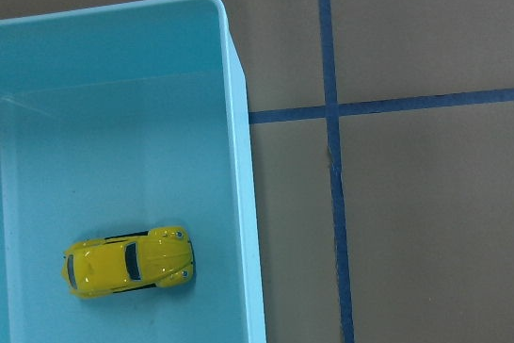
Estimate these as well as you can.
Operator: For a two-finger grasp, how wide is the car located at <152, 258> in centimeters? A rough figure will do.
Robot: 5 cm
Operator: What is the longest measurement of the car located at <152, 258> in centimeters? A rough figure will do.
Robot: 10 cm
